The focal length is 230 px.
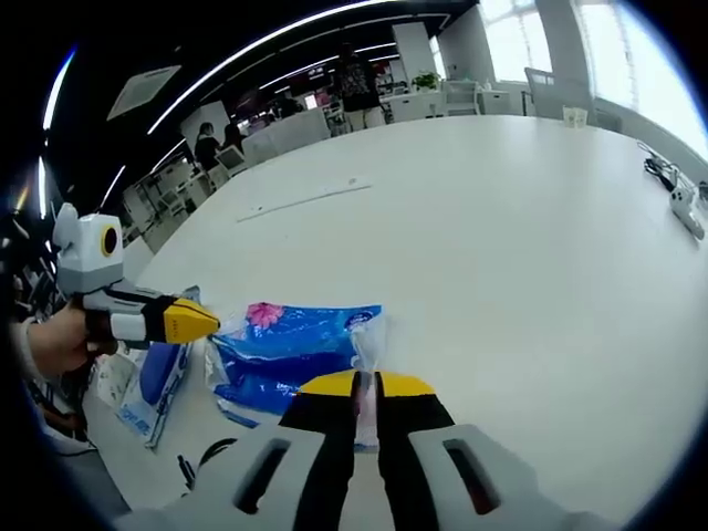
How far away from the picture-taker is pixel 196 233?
0.487m

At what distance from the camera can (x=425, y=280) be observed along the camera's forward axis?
19.1 cm

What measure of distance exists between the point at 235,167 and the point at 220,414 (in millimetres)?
3187

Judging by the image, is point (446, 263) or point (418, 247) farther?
point (418, 247)

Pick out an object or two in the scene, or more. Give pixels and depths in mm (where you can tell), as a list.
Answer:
- Deeyeo pack [155,382]
- blue tissue pack [294,345]: 142 mm

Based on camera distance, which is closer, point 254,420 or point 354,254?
point 254,420

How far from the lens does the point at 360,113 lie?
2234 millimetres

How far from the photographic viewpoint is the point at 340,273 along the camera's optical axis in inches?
8.84

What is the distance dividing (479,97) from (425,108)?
726mm

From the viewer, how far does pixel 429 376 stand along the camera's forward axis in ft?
0.434

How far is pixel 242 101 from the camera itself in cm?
242.5

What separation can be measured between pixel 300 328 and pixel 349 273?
0.254 ft

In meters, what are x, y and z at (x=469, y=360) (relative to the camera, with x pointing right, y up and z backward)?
(0.067, -0.059, -0.132)

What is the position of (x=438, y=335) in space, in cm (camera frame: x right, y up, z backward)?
(5.1, -4.6, -15.1)

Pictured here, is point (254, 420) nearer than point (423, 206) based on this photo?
Yes

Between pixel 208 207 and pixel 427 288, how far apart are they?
799 mm

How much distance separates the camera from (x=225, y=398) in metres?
0.138

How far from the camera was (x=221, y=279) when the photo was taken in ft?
0.927
